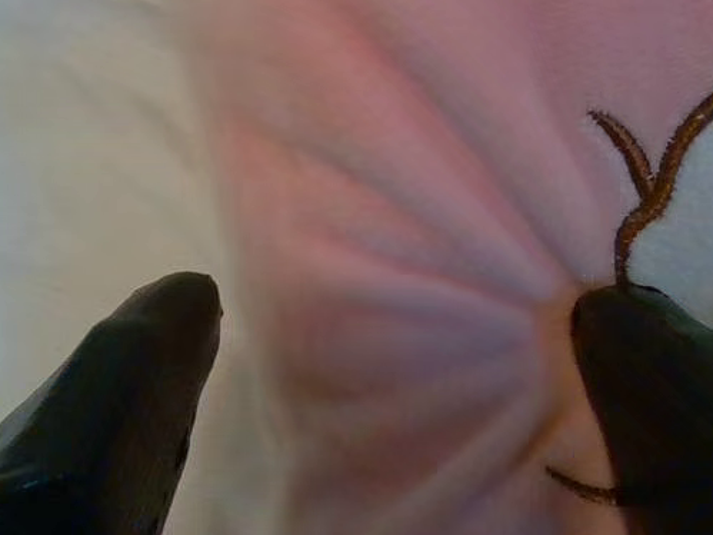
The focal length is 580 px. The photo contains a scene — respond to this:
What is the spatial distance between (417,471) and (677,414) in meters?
0.05

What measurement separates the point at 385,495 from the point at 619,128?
0.239 ft

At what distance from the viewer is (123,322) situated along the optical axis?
0.260ft

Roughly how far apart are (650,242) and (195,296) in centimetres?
7.3

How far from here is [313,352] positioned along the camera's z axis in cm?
10.5

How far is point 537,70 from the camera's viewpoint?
0.307 ft

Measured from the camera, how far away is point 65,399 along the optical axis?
6.5cm

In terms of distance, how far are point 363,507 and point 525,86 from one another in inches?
3.06

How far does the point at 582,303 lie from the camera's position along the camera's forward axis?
0.307ft

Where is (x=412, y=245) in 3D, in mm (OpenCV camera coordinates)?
(9, -4, 99)

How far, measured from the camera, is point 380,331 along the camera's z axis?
0.332 ft

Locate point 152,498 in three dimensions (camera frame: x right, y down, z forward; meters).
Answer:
(-0.025, 0.028, 0.072)

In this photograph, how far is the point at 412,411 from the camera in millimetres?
103

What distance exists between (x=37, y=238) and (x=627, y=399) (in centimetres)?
17.4

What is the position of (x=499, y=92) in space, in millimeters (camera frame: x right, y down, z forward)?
(23, -28, 95)

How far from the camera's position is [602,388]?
88 millimetres

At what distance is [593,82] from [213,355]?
0.08 m

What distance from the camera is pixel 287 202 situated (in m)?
0.10
